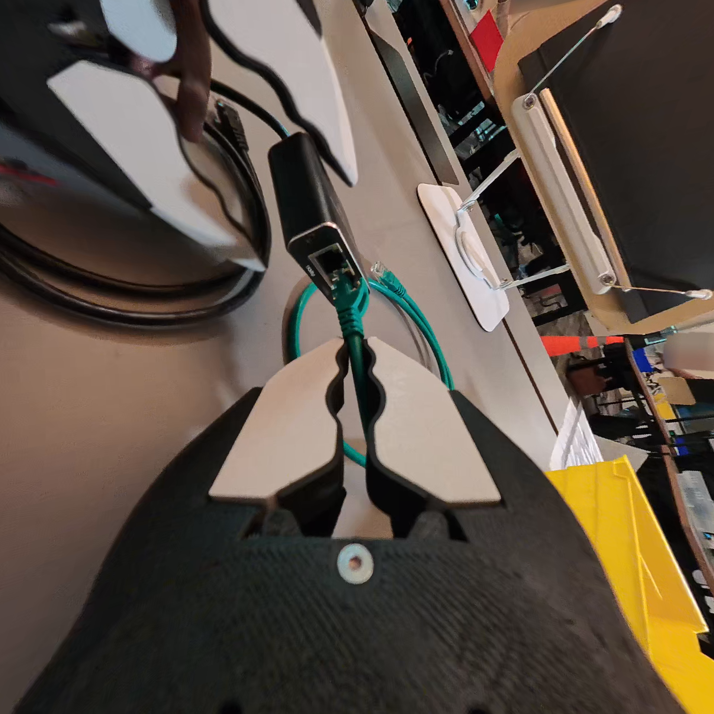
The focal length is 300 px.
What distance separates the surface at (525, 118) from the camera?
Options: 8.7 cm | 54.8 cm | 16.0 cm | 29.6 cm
29.6 cm
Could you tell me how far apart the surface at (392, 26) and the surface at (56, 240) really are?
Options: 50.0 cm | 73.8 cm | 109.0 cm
73.8 cm
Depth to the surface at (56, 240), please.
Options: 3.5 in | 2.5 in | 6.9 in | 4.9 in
4.9 in
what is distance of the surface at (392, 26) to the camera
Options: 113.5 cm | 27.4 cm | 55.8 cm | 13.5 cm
55.8 cm
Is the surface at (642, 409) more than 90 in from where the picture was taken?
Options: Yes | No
Yes
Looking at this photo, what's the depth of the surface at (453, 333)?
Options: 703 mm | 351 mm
351 mm
